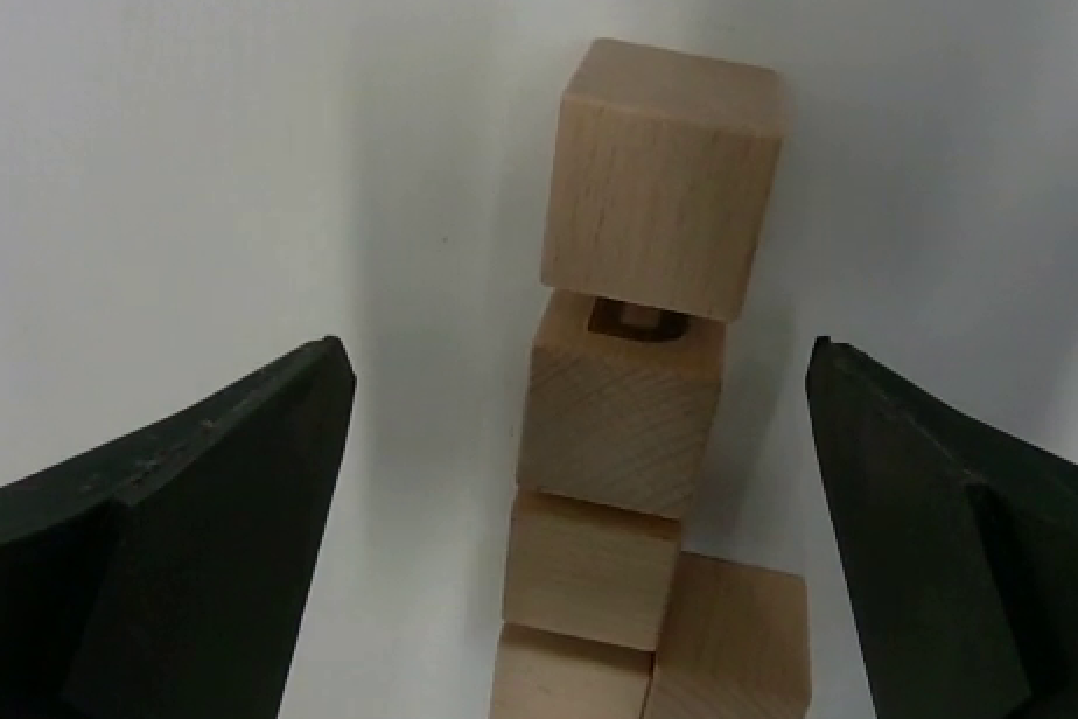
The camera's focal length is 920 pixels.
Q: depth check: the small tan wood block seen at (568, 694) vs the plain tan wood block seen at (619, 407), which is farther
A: the small tan wood block
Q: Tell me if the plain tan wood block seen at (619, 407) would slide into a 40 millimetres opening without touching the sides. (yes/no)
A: yes
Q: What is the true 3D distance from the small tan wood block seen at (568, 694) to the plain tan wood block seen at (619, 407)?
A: roughly 2.7 inches
